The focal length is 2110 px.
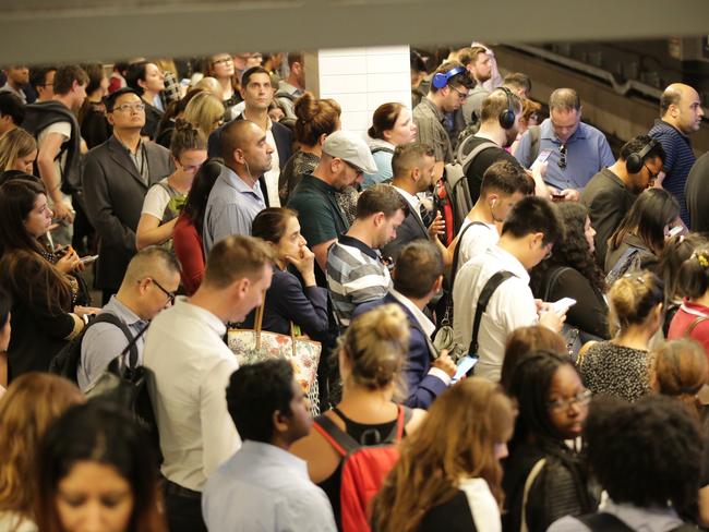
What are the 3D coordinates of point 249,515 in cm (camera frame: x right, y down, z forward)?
(-30, 71, 603)

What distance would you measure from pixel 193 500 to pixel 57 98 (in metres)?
9.69

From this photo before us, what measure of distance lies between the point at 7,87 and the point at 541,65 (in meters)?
18.3

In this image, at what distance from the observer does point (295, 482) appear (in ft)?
19.9

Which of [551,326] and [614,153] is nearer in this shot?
[551,326]

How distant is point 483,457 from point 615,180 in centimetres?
700

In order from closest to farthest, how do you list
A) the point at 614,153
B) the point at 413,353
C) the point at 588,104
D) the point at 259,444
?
1. the point at 259,444
2. the point at 413,353
3. the point at 614,153
4. the point at 588,104

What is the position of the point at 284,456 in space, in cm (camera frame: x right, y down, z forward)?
(-21, 56, 620)

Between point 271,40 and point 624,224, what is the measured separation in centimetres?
646

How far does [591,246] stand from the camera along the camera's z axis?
9.97m

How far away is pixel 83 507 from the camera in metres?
4.76

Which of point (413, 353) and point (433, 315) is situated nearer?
point (413, 353)

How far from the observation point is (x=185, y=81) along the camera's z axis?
2227cm

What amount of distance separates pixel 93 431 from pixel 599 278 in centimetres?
531

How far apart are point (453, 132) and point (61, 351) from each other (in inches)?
375

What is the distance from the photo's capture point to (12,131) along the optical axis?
12995 millimetres

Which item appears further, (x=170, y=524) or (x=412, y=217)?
(x=412, y=217)

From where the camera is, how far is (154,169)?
13599 mm

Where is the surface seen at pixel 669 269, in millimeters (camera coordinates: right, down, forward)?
(1442, 17, 9684)

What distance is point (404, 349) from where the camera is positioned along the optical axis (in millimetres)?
7051

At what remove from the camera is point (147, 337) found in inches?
291

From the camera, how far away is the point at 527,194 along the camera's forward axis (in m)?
10.6

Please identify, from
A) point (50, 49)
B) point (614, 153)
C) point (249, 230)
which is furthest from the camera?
point (614, 153)
